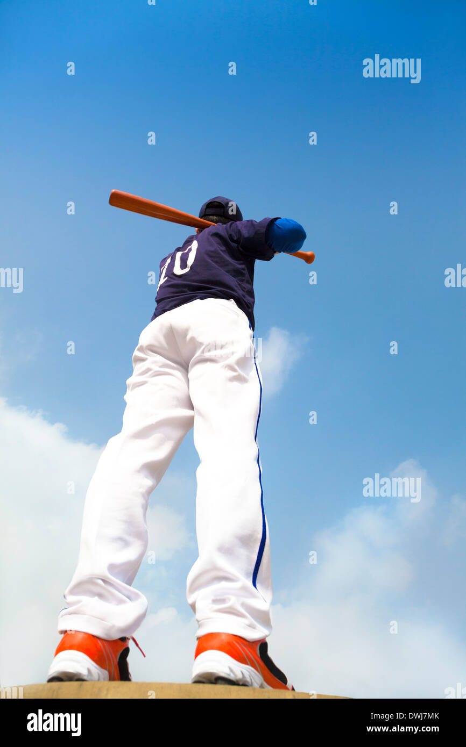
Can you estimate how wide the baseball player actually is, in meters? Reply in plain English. 0.47 m wide.
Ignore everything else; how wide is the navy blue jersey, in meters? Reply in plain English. Maybe 0.50 m.
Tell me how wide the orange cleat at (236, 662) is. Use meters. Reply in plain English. Maybe 0.12 m.
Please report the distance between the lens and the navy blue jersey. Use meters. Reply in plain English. 2.67 m from the camera.
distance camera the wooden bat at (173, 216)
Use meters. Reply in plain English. Close to 2.93 m.
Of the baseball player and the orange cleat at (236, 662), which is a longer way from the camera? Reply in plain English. The baseball player lies farther out.
